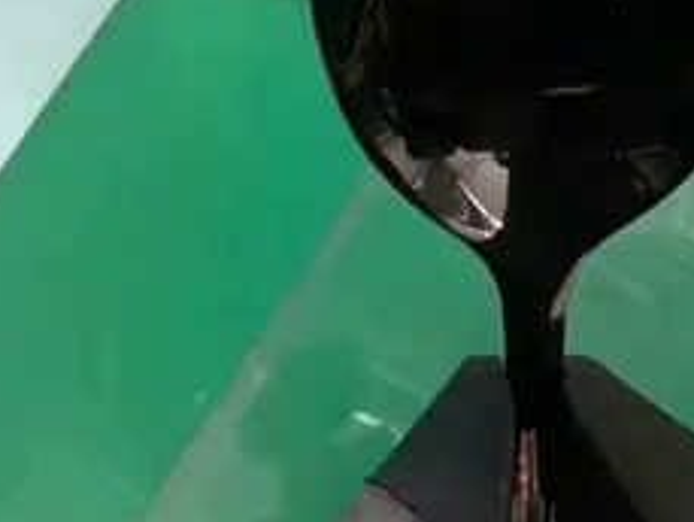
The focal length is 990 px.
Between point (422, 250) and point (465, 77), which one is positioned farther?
point (422, 250)

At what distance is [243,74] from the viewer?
27.6cm

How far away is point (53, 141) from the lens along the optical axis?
0.283 metres

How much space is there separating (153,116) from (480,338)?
0.112 meters

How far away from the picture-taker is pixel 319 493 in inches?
9.17

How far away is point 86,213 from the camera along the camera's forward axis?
273mm

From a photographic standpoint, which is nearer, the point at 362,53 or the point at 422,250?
the point at 362,53

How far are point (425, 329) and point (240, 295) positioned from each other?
4.9 cm

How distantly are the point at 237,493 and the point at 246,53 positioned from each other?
0.119 metres

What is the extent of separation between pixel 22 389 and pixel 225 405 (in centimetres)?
5.4

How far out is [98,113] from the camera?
0.283 meters

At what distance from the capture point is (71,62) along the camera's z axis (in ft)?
0.944

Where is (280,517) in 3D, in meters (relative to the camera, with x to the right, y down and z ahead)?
(-0.015, 0.059, 0.233)

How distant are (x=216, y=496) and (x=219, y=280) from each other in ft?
0.177

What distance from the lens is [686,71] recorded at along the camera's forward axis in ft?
0.283

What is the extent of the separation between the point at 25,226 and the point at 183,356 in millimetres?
61

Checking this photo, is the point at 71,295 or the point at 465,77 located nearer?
the point at 465,77

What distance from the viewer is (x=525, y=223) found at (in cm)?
9.3

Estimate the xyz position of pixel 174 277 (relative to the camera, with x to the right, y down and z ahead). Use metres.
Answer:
(-0.044, 0.004, 0.260)

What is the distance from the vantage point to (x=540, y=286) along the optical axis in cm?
9.5

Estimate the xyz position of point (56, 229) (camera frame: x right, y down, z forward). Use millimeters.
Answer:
(-77, -9, 274)
